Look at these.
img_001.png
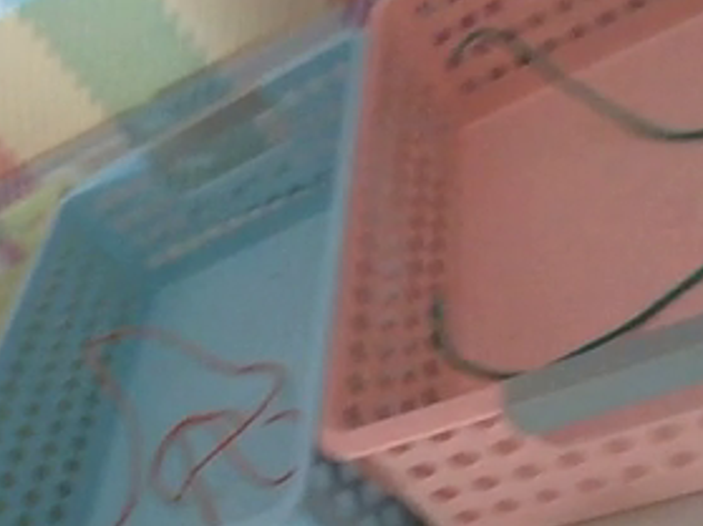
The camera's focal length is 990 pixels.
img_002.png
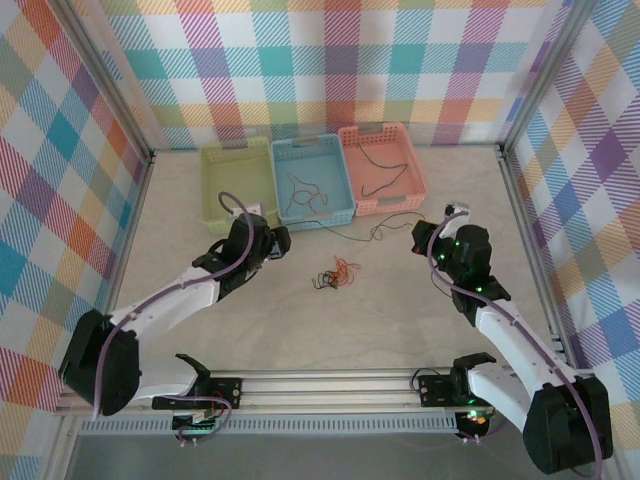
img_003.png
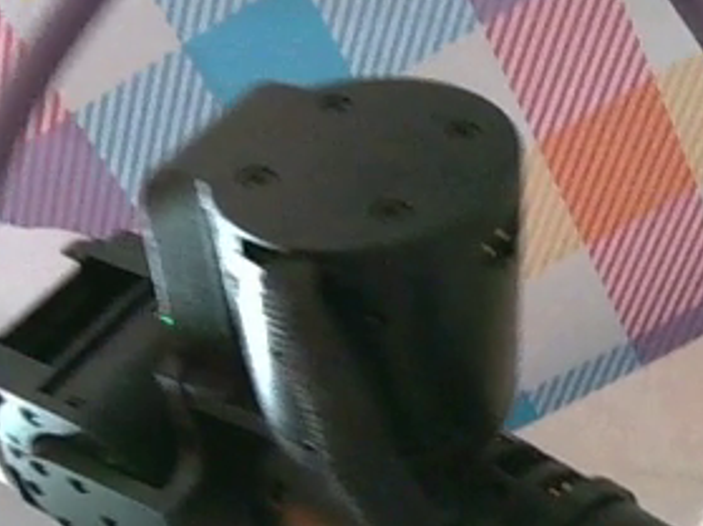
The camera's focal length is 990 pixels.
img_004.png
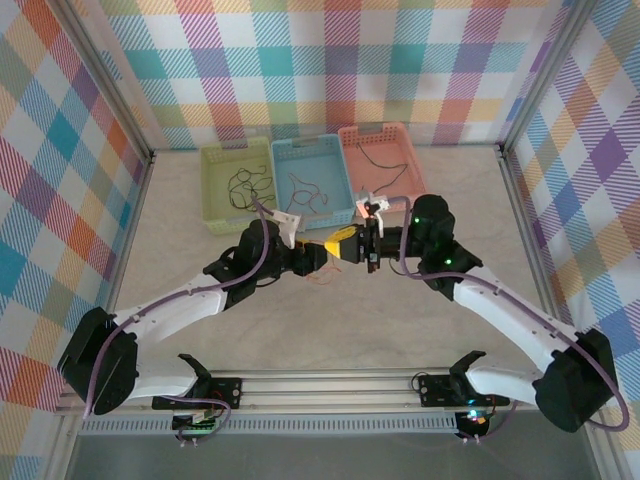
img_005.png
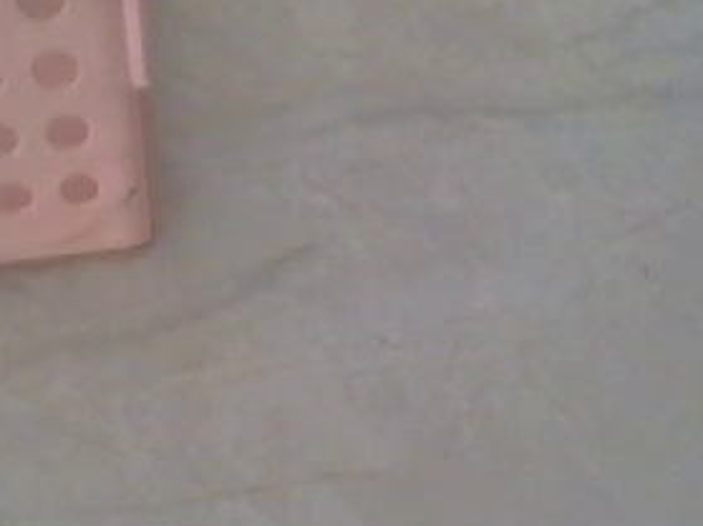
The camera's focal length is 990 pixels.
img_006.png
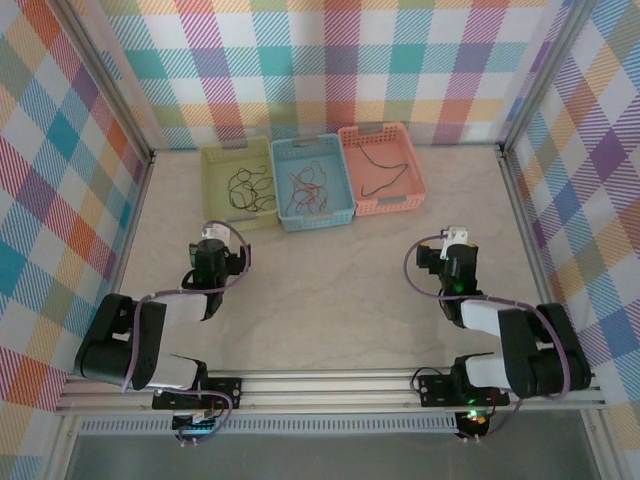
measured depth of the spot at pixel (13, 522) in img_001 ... 44.3 cm.
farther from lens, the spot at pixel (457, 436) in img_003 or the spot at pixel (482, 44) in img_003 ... The spot at pixel (482, 44) in img_003.
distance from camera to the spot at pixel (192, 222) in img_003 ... 18.5 cm.
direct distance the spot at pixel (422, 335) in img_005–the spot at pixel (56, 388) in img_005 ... 8.2 cm.
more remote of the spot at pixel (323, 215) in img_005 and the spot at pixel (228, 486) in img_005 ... The spot at pixel (323, 215) in img_005.
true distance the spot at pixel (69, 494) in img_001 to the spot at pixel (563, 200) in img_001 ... 27.6 cm.
